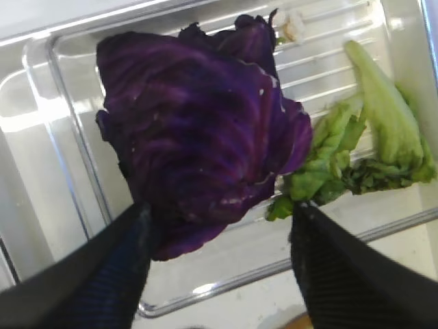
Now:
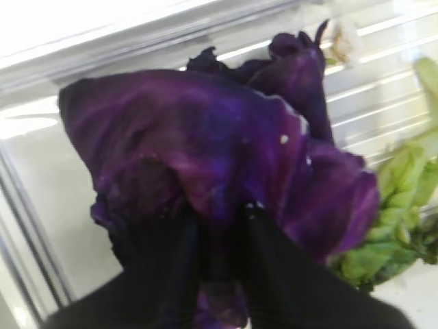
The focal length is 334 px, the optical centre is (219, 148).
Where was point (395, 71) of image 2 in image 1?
[330, 50]
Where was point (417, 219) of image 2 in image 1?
[348, 161]
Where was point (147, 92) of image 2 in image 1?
[152, 45]
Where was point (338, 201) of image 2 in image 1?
[280, 129]
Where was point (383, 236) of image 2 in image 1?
[318, 166]
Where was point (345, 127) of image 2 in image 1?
[294, 89]
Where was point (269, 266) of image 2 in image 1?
on the gripper
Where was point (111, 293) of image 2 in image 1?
on the gripper
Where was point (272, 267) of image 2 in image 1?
on the gripper
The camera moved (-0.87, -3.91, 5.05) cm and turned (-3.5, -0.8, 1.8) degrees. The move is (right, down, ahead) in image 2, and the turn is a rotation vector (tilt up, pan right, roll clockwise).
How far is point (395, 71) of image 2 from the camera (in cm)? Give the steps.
Match in image 1: (330, 50)
Lens distortion: small
Without the rotation = (330, 50) rotated by (3.5, 0.8, -1.8) degrees = (334, 23)
Parallax in x = 334 - 395 = -61 px
Pixels from centre = 334 - 219 = 115 px
Depth = (focal length * move right - pixels from centre * move ahead) / parallax = (334 * (-0.87) - 115 * 5.05) / (-61) = (-290.58 - 580.75) / (-61) = -871.33 / (-61) = 14.3 cm
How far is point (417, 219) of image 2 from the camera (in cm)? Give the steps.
Match in image 1: (348, 161)
Lens distortion: small
Without the rotation = (348, 161) rotated by (3.5, 0.8, -1.8) degrees = (353, 136)
Parallax in y = 136 - 219 = -83 px
Pixels from centre = 136 - 148 = -12 px
Depth = (focal length * move down - pixels from centre * move ahead) / parallax = (334 * (-3.91) - (-12) * 5.05) / (-83) = (-1305.94 - (-60.6)) / (-83) = -1245.34 / (-83) = 15.0 cm
